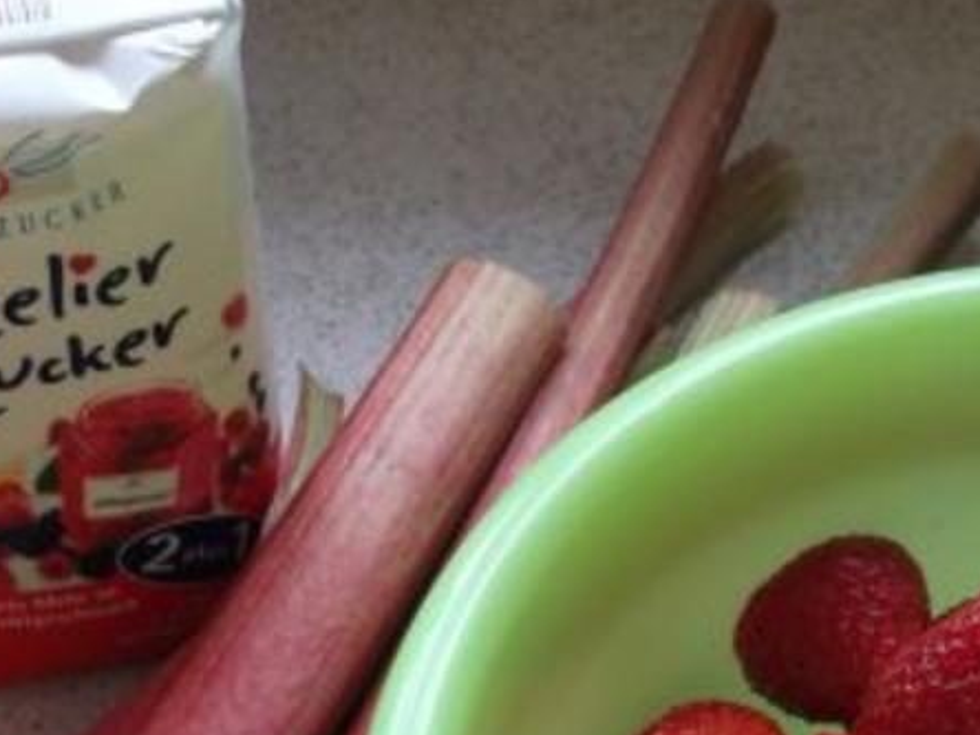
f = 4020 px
**Question:** Depth of the rhubarb stalk at x=647, y=235 from the viewer, in millimeters? A rough figure will do. Digits only.
**Answer:** 749

